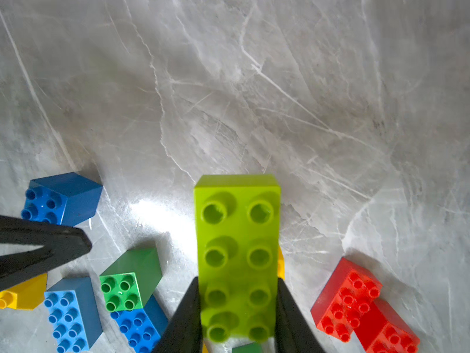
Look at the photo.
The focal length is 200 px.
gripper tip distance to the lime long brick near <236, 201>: 4.8 cm
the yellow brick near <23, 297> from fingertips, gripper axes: Left: 20.5 cm, down: 9.2 cm, forward: 5.6 cm
